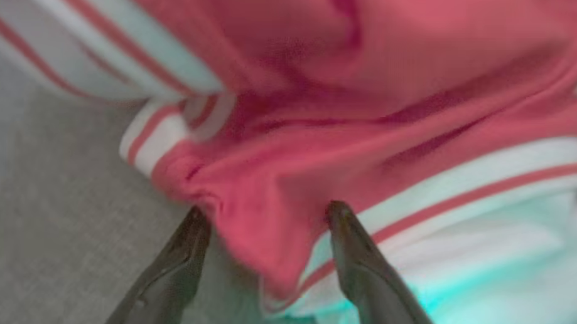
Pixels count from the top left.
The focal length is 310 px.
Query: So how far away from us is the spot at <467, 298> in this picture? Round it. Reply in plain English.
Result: I'd estimate 10 cm.
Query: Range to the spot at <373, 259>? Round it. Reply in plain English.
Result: 8 cm from the camera.
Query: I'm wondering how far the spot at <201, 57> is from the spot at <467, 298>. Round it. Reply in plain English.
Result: Looks like 11 cm.
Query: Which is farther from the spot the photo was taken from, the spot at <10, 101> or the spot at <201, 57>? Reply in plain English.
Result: The spot at <10, 101> is the more distant one.
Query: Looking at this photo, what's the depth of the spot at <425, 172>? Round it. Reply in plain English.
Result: Its depth is about 11 cm.
